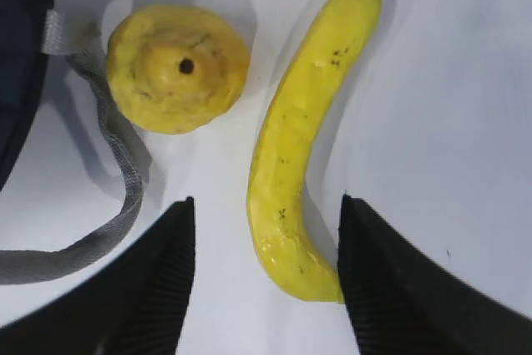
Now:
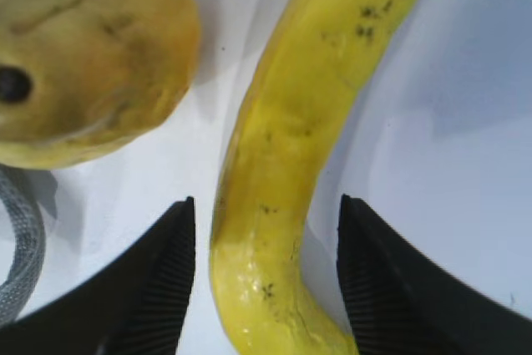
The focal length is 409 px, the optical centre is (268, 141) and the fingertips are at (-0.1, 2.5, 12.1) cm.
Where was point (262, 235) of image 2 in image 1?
[280, 177]
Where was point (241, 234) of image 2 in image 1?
[267, 176]
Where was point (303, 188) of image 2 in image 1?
[303, 150]
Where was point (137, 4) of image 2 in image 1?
[223, 45]
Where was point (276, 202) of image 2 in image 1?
[288, 156]
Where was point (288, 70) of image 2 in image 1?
[295, 81]
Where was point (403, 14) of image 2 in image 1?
[356, 56]
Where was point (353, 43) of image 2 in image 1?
[329, 68]
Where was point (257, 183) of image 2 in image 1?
[277, 145]
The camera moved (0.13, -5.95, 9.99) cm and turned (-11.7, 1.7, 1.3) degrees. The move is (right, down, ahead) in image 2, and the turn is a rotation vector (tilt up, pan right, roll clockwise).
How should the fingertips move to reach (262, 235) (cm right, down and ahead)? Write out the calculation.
In image 1: (280, 177)
Lens distortion: small
With the camera's turn undone = (280, 177) rotated by (11.7, -1.7, -1.3) degrees = (268, 93)
Shift in y = 93 − 235 = -142 px
Pixels from centre = 93 − 141 = -48 px
Depth = (focal length × move down − pixels from centre × move ahead) / shift = (409 × (-5.95) − (-48) × 9.99) / (-142) = (-2433.55 − (-479.52)) / (-142) = -1954.03 / (-142) = 13.8 cm
Right of the camera = (x − centre x) × depth / focal length = (262 − 268) × 13.8 / 409 = -0.2 cm
Down from the camera = (y − centre y) × depth / focal length = (235 − 141) × 13.8 / 409 = 3.2 cm
Offset = (right, down, depth) − fingertips = (-0.2, 3.2, 13.8) − (-0.1, 2.5, 12.1) = (-0.1, 0.7, 1.7) cm
Between the fingers? maybe
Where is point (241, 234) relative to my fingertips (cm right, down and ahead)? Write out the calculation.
In image 1: (267, 176)
Lens distortion: small
With the camera's turn undone = (267, 176) rotated by (11.7, -1.7, -1.3) degrees = (255, 92)
Shift in y = 92 − 234 = -142 px
Pixels from centre = 92 − 141 = -49 px
Depth = (focal length × move down − pixels from centre × move ahead) / shift = (409 × (-5.95) − (-49) × 9.99) / (-142) = (-2433.55 − (-489.51)) / (-142) = -1944.04 / (-142) = 13.7 cm
Right of the camera = (x − centre x) × depth / focal length = (241 − 268) × 13.7 / 409 = -0.9 cm
Down from the camera = (y − centre y) × depth / focal length = (234 − 141) × 13.7 / 409 = 3.1 cm
Offset = (right, down, depth) − fingertips = (-0.9, 3.1, 13.7) − (-0.1, 2.5, 12.1) = (-0.8, 0.6, 1.6) cm
Between the fingers? maybe
